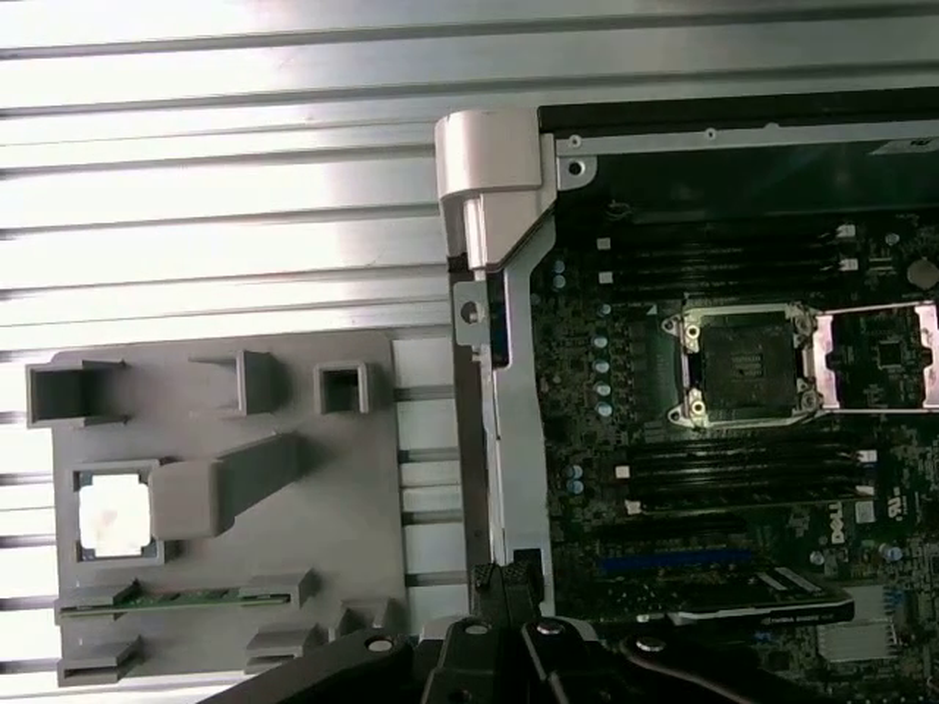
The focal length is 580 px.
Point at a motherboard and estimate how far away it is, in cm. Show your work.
Location: (735, 374)
Edges: (735, 222), (735, 646)
Apparent size = 646 − 222 = 424 px
Actual size ≈ 26.0 cm
Depth = focal length × actual size ÷ apparent size = 580 × 26.0 ÷ 424 = 35.6 cm
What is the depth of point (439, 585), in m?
0.371
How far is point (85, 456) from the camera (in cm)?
36.6
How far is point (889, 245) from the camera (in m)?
0.361
